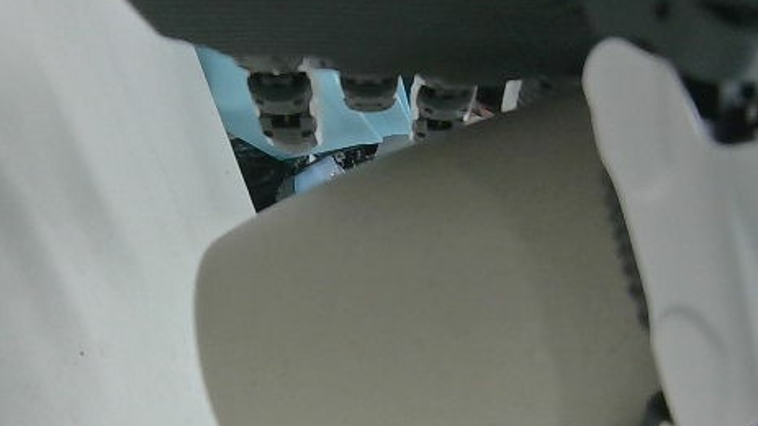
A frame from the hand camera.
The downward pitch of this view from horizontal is 8 deg.
